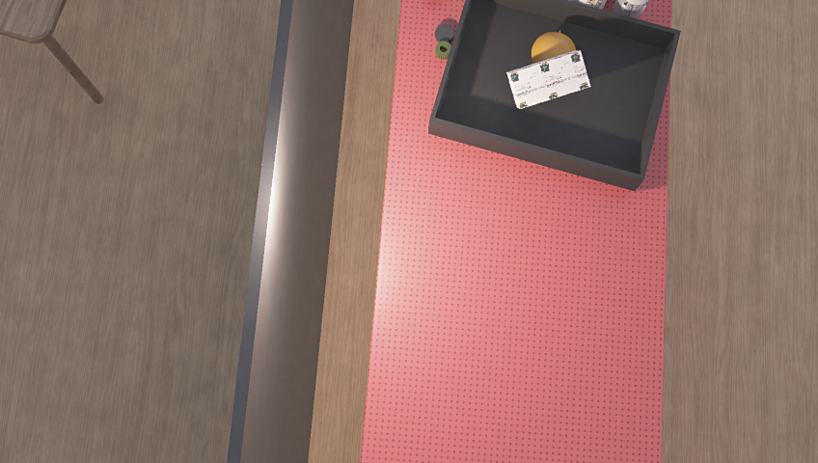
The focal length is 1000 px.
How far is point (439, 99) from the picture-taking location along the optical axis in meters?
1.814

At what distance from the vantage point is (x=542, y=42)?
1.839 metres

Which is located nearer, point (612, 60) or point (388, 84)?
point (612, 60)

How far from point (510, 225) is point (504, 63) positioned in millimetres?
318

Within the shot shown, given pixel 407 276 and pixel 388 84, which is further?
pixel 388 84

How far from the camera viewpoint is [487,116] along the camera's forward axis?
1.884 metres

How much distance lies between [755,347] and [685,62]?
81.3 cm

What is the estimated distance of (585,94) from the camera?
189.5cm

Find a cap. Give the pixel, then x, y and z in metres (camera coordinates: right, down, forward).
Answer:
[444, 33], at (0.067, -0.380, 1.910)

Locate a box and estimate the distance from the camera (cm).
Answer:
(548,79), 177.0 cm

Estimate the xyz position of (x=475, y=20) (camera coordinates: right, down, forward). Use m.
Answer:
(0.128, -0.407, 1.926)

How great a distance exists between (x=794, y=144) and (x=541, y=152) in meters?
1.263

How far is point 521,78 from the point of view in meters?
1.770

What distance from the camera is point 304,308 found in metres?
2.180

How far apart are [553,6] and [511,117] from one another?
223 mm

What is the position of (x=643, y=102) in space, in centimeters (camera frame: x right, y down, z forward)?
(44.6, -24.4, 189.2)

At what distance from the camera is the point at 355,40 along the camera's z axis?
2808mm

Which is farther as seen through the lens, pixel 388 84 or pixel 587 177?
pixel 388 84

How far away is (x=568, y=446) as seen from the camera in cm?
175.4
